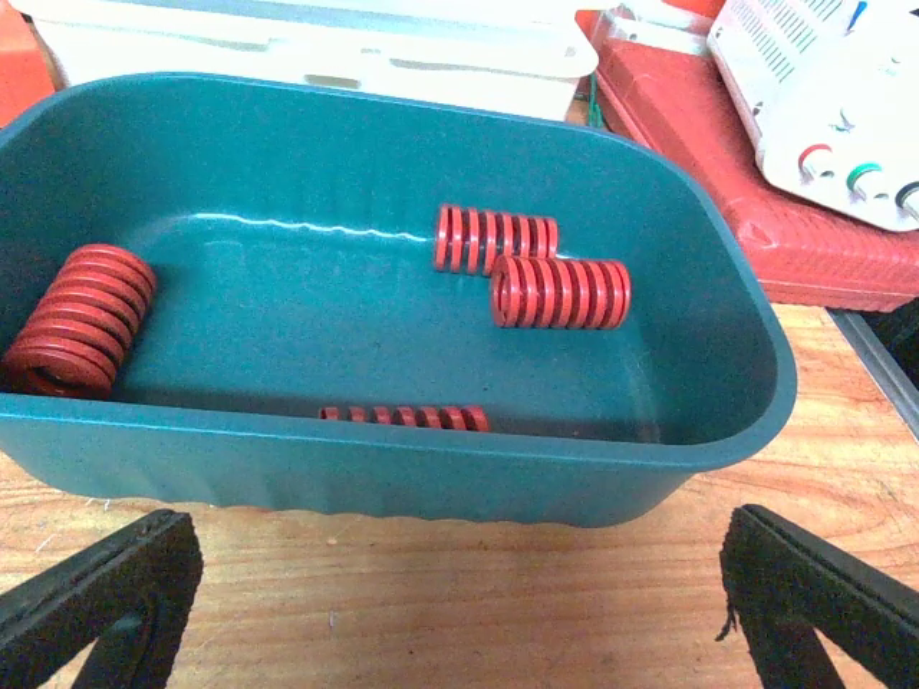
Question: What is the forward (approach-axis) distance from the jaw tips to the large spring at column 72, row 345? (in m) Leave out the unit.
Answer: 0.079

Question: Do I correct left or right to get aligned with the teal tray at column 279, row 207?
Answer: left

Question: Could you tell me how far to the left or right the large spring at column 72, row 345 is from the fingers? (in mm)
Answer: left by 120

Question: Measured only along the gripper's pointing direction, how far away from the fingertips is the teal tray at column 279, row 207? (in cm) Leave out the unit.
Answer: 18.3

